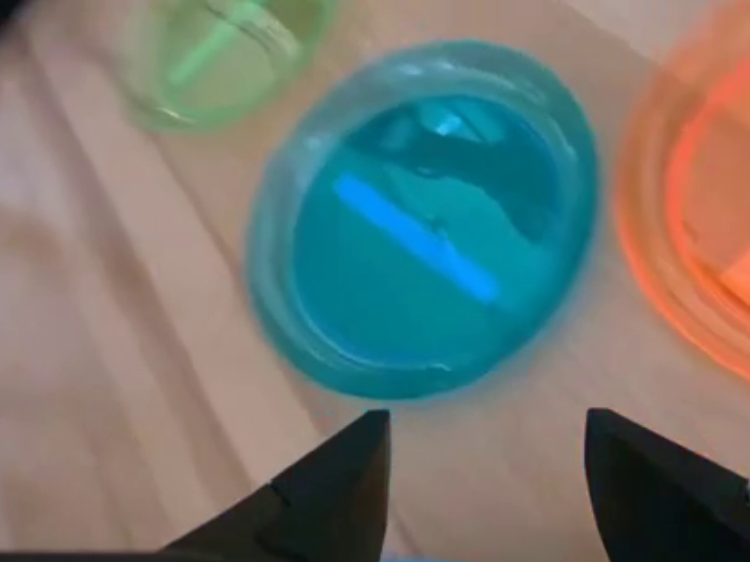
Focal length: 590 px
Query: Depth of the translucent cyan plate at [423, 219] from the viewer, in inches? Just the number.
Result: 10
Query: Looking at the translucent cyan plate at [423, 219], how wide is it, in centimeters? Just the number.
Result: 16
